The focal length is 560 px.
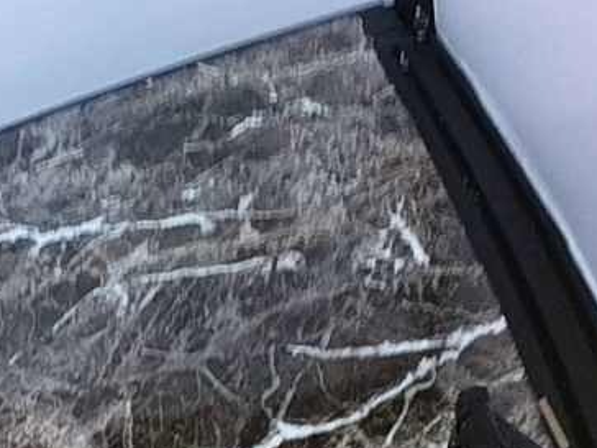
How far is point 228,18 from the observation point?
1.538 ft

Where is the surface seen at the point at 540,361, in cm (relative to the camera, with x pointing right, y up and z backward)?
(12.7, -7.3, -27.1)

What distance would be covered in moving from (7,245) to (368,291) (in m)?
0.270

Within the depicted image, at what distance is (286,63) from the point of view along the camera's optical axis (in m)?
0.441

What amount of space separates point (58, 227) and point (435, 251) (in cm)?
26.4

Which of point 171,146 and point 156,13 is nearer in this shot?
point 171,146

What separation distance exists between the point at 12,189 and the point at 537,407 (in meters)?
0.410

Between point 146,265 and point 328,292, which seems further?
point 146,265

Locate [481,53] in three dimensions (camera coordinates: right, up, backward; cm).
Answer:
(14.4, 12.6, -40.6)

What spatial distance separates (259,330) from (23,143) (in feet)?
0.967

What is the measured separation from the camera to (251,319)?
0.318 m

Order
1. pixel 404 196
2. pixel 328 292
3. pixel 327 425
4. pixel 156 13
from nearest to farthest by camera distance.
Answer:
pixel 327 425, pixel 328 292, pixel 404 196, pixel 156 13

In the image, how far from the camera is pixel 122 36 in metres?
0.456

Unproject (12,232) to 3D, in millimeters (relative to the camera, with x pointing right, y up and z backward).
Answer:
(-219, -10, -394)

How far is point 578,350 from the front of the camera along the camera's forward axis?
27.6 centimetres

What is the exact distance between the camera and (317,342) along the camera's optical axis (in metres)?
0.302

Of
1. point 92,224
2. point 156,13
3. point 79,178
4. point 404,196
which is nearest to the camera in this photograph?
point 404,196

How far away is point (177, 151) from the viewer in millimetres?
408

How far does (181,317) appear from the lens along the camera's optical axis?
32.5cm

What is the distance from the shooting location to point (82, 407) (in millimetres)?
301

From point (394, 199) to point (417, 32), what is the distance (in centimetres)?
19.4

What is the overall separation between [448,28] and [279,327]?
0.989ft

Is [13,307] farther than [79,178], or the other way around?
[79,178]
